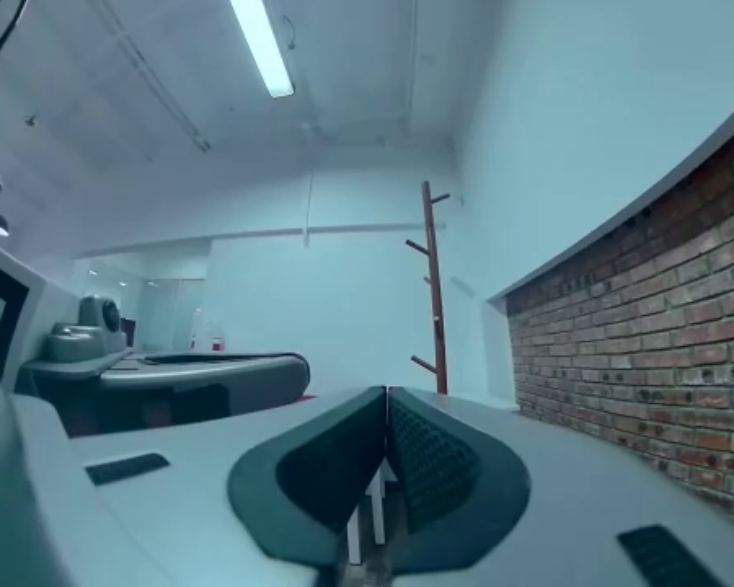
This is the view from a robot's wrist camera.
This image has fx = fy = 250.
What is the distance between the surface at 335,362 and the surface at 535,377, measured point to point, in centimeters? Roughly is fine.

136 cm

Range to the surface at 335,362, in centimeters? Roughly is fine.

183 cm

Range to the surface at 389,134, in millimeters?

2214 mm

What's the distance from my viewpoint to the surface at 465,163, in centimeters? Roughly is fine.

182 cm

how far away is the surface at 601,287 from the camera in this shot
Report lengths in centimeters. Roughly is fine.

72 cm

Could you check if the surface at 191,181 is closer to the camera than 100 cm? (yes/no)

no

